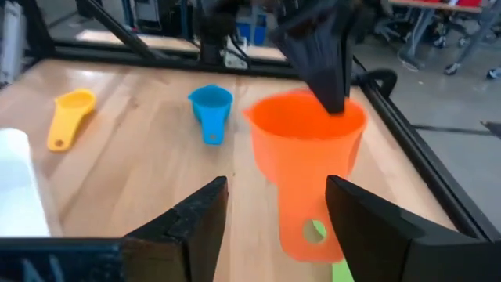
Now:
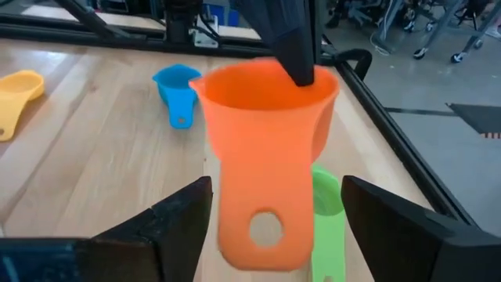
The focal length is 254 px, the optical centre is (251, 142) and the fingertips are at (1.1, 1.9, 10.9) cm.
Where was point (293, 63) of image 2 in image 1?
[326, 97]
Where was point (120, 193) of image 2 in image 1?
[158, 202]
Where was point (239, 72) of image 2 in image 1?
[279, 102]
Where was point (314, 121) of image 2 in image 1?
[348, 150]
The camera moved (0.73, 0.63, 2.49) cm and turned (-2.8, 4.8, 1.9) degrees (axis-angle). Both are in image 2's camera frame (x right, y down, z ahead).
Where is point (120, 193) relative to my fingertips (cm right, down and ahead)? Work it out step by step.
In image 1: (158, 202)
Lens distortion: small
Without the rotation = (158, 202) rotated by (2.8, -4.8, -1.9) degrees = (136, 194)
Shift in x = 136 − 120 = 16 px
Pixels from centre = 136 − 251 = -115 px
Depth = (focal length × move right − pixels from centre × move ahead) / shift = (254 × 0.73 − (-115) × 2.49) / 16 = (185.42 − (-286.35)) / 16 = 471.77 / 16 = 29.5 cm
Right of the camera = (x − centre x) × depth / focal length = (120 − 251) × 29.5 / 254 = -15.2 cm
Down from the camera = (y − centre y) × depth / focal length = (193 − 142) × 29.5 / 254 = 5.9 cm
Offset = (right, down, depth) − fingertips = (-15.2, 5.9, 29.5) − (1.1, 1.9, 10.9) = (-16.3, 4.0, 18.6) cm
Would closing now pinch that exact spot? no
